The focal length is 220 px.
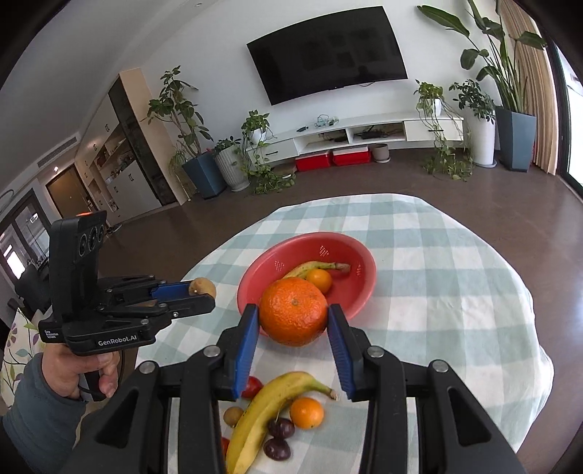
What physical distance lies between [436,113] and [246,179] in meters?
2.00

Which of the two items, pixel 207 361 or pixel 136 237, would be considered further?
pixel 136 237

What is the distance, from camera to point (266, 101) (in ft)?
6.17

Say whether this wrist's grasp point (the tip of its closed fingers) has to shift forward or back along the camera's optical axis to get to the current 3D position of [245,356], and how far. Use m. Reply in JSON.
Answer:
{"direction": "back", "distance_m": 0.045}

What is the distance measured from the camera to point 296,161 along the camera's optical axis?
2.12m

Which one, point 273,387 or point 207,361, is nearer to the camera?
point 207,361

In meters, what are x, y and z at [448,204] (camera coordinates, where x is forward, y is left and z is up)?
(1.118, -0.968, 0.301)

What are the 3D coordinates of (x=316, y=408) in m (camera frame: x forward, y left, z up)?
(0.187, -0.024, -0.159)

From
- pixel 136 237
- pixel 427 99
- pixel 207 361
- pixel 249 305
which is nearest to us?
pixel 207 361

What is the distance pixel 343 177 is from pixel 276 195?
612 mm

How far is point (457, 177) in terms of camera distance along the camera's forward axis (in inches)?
49.31

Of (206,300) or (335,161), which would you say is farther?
(335,161)

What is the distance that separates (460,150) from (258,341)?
225.2 cm

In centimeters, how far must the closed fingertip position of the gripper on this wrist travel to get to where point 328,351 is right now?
16.5

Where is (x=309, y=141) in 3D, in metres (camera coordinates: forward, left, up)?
(2.076, -0.172, 1.136)

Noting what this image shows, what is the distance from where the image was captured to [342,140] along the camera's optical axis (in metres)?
1.85

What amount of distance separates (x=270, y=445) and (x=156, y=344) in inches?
12.14

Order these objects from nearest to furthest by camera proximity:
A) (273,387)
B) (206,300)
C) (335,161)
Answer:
(206,300) < (273,387) < (335,161)

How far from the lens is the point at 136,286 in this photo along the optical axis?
191 millimetres

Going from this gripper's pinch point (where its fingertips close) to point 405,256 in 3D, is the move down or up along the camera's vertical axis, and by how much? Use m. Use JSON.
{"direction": "up", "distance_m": 0.032}

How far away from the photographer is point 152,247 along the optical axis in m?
2.17

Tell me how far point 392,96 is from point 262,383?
2.24 meters

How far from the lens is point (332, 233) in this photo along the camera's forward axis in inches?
13.97

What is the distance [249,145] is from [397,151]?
1.49 metres

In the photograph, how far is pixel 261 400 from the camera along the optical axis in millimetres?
206

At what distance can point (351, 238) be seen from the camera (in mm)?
329

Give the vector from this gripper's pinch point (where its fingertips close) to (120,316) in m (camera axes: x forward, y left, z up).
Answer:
(0.007, 0.141, -0.015)
